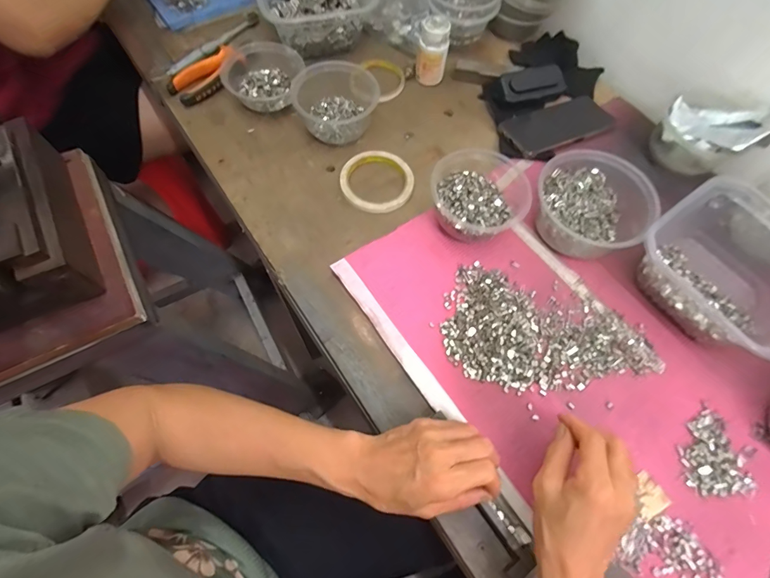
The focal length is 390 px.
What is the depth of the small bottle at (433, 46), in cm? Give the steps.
Edge pixels: (436, 14), (429, 86)
Physical size ≈ 10.7 cm
Size in pixels = √((436 - 429)² + (86 - 14)²) = 72 px
Distance = focal length × physical size / size in pixels = 390 × 10.7 / 72 = 58.0 cm
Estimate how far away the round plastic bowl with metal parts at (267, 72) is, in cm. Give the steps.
Edge pixels: (220, 68), (303, 68)
Physical size ≈ 12.1 cm
Size in pixels = 303 - 220 = 83 px
Distance = focal length × physical size / size in pixels = 390 × 12.1 / 83 = 56.9 cm
